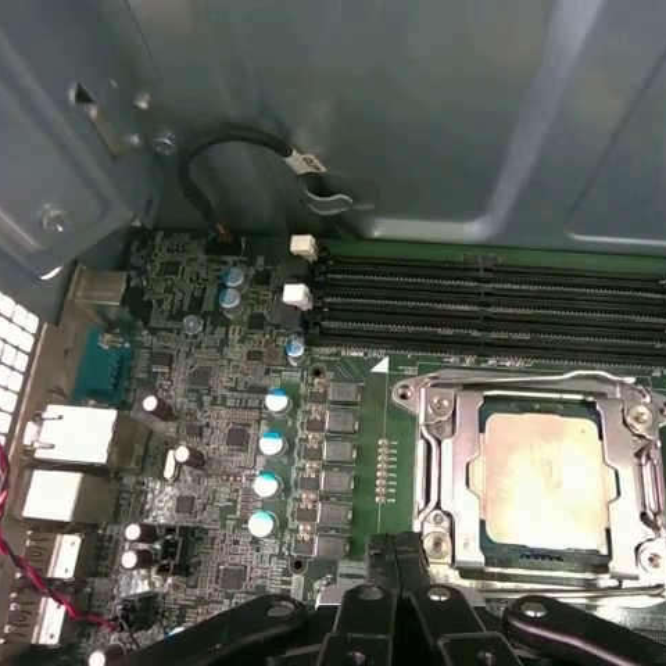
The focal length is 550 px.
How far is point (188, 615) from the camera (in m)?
0.175
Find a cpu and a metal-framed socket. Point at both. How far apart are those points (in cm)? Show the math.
Cpu: pixel (540, 479), depth ≈ 18.1 cm
Metal-framed socket: pixel (544, 400), depth ≈ 19.4 cm
Gap across the image ≈ 2.5 cm
Depth gap = 19.4 - 18.1 = 1.3 cm
Total distance = √(gap across the image² + depth gap²) = √(2.5² + 1.3²) = 2.8 cm
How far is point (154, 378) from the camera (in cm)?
20.3
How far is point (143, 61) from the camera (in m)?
0.145
